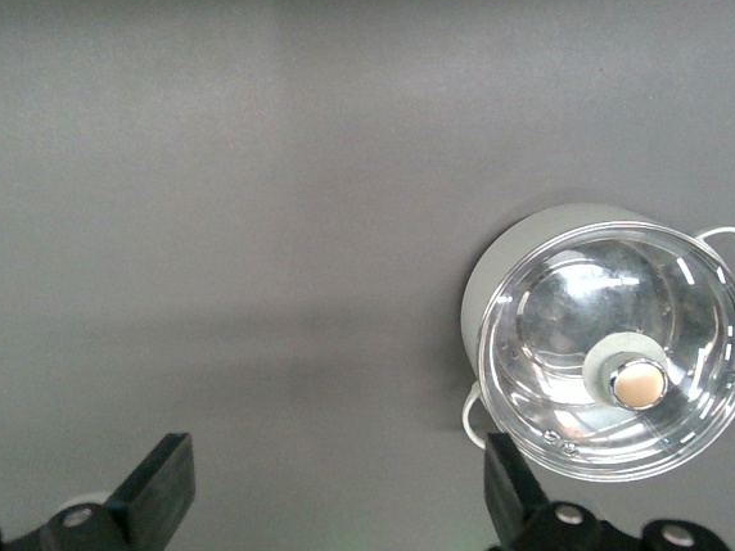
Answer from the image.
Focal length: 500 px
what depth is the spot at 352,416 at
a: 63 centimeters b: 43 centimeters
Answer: a
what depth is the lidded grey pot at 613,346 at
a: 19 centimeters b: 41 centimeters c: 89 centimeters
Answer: b
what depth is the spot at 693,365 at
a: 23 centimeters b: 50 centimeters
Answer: b
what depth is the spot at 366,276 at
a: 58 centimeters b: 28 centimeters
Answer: a
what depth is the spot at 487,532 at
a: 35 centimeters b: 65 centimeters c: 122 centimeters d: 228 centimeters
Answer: b
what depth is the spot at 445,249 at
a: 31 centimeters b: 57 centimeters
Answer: b
